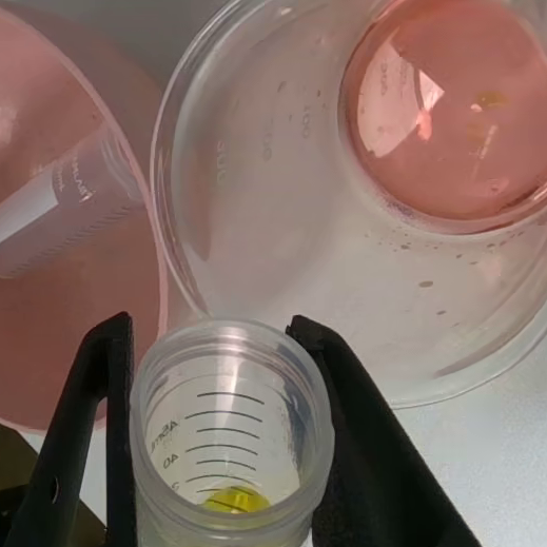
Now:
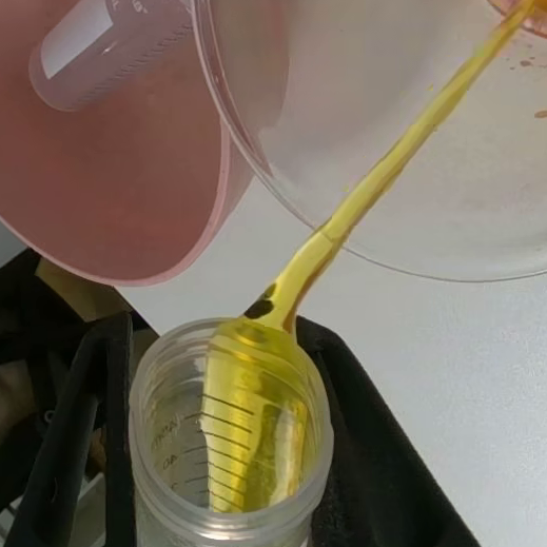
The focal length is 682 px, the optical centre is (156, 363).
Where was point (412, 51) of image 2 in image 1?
[310, 237]
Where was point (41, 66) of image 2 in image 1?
out of view
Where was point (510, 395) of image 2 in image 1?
hidden
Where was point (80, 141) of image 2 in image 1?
[14, 305]
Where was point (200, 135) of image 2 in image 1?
[127, 302]
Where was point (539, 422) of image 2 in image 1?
out of view
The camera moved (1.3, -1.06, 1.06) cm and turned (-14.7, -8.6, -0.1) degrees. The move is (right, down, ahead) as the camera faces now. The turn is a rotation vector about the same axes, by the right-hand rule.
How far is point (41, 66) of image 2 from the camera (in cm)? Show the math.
Same point in image 1: out of view, so can't triangulate
Depth by eye ≈ 24.2 cm
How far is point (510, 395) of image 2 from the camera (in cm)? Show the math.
Same point in image 1: hidden, so can't triangulate
Depth by eye ≈ 25.9 cm
